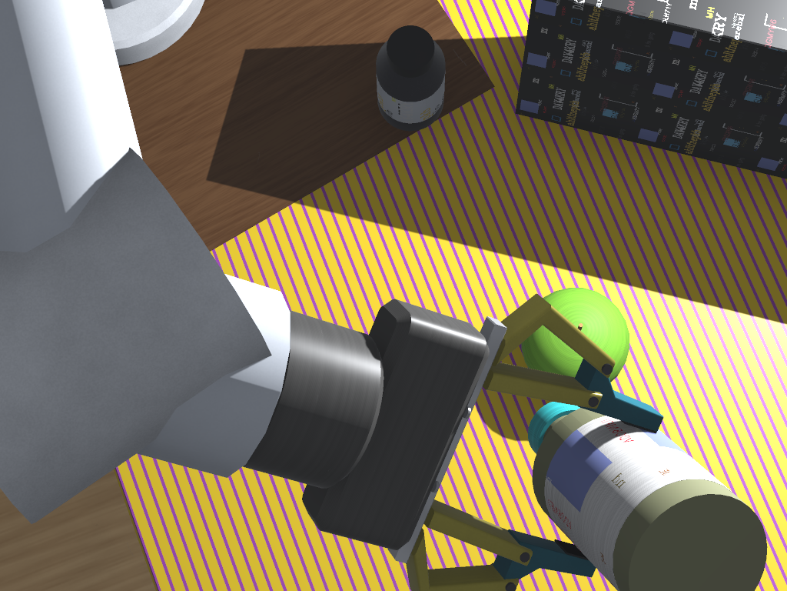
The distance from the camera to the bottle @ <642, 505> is 76 centimeters.
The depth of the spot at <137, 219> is 69 centimeters.
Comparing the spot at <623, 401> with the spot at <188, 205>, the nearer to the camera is the spot at <623, 401>.
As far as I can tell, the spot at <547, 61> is 118 centimeters from the camera.
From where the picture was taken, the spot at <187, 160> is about 127 centimeters away.
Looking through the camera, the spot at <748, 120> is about 119 centimeters away.
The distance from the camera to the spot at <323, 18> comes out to 130 centimeters.
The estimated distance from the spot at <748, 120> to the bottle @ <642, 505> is 48 centimeters.
